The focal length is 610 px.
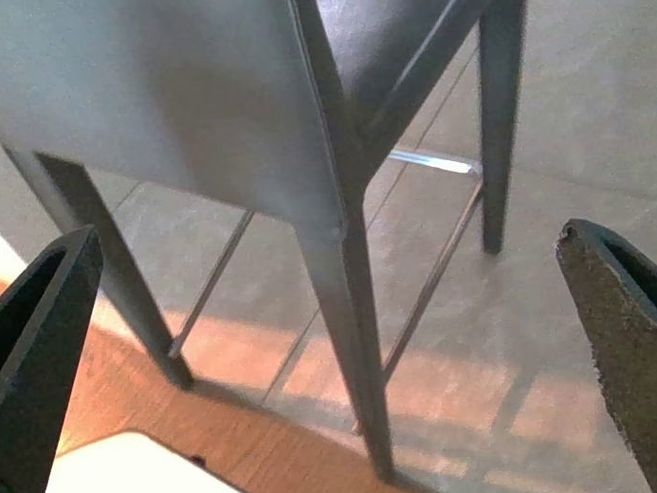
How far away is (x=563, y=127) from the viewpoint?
1.15m

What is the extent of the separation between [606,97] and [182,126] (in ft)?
3.34

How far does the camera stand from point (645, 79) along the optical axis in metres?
1.19

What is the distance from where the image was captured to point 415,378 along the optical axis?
894mm

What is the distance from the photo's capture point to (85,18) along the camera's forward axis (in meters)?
0.33

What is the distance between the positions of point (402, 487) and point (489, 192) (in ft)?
1.39

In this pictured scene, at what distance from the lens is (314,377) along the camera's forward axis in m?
0.92

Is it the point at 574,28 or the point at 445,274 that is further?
the point at 574,28

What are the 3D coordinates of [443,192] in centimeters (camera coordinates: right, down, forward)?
(20.1, -9.3, 109.9)

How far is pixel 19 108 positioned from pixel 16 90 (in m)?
0.02

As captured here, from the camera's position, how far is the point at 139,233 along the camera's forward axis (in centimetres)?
116.5

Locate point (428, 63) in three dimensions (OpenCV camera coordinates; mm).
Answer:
(74, -134, 461)

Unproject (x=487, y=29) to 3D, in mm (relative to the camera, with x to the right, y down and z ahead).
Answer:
(173, -236, 685)

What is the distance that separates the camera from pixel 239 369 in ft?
3.11

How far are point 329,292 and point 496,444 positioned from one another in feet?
1.52

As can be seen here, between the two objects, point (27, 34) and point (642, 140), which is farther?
point (642, 140)

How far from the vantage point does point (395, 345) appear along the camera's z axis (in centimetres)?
93.2

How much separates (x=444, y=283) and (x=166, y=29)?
2.433 ft

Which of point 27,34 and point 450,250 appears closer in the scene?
point 27,34

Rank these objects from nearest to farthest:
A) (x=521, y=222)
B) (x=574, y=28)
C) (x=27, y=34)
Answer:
(x=27, y=34) < (x=521, y=222) < (x=574, y=28)

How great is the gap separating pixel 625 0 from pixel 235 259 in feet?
3.23

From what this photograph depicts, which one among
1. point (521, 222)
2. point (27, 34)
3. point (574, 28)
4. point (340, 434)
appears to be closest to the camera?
point (27, 34)

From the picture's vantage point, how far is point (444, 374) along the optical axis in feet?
2.92
